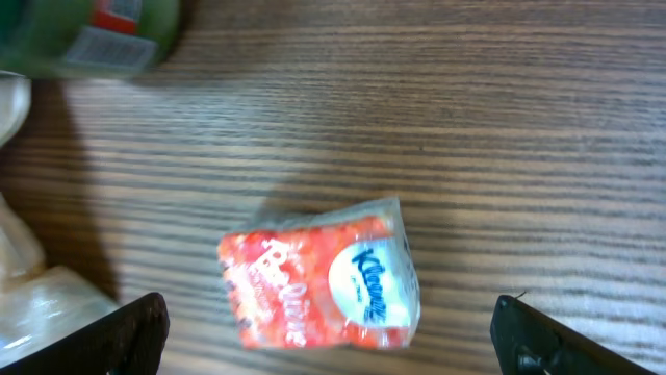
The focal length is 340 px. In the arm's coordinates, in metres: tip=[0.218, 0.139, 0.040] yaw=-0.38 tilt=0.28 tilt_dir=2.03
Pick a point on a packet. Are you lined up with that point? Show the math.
Packet: at (319, 274)
Where the gripper would land: (341, 278)
Offset right in the image ≈ -0.008 m
Offset up in the image ≈ 0.001 m
Image right, in the arm's axes = (cos(yaw), sin(yaw)) = (cos(-0.38), sin(-0.38)) = (0.929, -0.371)
Image up, in the arm's axes = (-sin(yaw), cos(yaw)) = (0.371, 0.929)
Move = offset right × image right + offset up × image up = -0.008 × (0.929, -0.371) + 0.001 × (0.371, 0.929) = (-0.007, 0.004) m
Target = tip + move = (0.218, 0.139) + (-0.007, 0.004) = (0.211, 0.143) m
Distance to move = √((-0.007)² + 0.004²) = 0.008 m
Lined up (within 0.02 m)? 0.008 < 0.02, so yes
